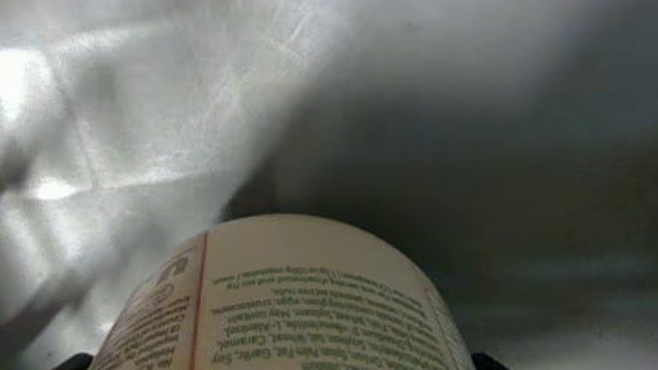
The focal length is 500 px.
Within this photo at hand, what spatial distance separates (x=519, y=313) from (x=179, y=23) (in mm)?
94

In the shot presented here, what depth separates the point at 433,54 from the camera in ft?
0.304

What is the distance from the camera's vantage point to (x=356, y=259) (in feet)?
0.274

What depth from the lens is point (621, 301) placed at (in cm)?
11.1

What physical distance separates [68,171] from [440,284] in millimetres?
87

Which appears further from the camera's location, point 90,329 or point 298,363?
point 90,329

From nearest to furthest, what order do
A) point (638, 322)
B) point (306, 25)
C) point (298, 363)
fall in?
point (298, 363)
point (306, 25)
point (638, 322)

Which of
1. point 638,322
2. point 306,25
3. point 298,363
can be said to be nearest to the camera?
point 298,363

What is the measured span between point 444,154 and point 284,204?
1.33 inches

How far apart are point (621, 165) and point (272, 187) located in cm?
6.6

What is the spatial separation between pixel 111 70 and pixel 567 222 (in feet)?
0.314

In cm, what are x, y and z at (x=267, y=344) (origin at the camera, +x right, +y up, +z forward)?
(-0.8, -2.1, 6.3)

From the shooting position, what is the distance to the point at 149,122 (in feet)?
0.333

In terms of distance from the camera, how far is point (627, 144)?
3.83 inches

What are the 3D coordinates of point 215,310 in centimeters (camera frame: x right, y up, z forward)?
(-1.6, -1.8, 6.9)

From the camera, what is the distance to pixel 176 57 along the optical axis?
0.095 m

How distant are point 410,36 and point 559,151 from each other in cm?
3.6

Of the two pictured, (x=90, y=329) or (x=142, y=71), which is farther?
(x=90, y=329)

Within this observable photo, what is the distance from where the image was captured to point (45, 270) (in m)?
0.118

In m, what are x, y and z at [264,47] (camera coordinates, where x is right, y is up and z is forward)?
(-0.012, 0.026, 0.094)

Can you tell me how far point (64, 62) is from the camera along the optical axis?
97mm

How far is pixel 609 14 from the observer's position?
0.088 metres

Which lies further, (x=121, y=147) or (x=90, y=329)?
(x=90, y=329)
